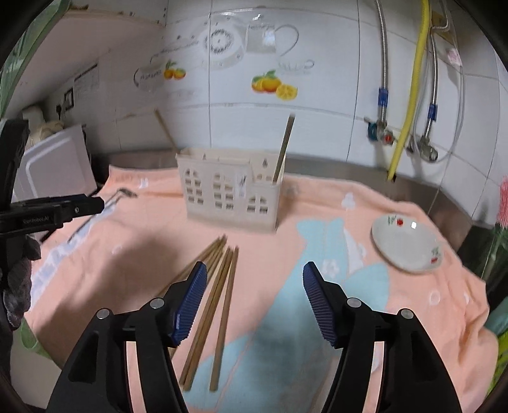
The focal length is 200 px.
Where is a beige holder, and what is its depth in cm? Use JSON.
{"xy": [228, 187], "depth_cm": 33.3}
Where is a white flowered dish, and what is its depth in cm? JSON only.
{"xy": [403, 240], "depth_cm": 34.1}
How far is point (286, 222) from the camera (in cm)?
41.2
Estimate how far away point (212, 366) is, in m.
0.177
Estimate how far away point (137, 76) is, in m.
0.360
